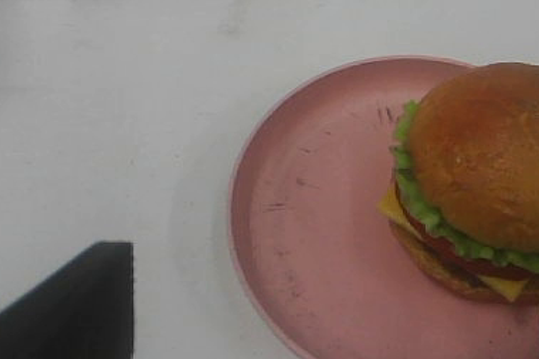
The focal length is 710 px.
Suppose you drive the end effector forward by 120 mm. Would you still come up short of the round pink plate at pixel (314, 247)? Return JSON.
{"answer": true}
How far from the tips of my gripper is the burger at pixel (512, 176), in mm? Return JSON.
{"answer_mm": 192}
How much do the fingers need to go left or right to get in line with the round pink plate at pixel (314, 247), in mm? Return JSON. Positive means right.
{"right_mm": -10}
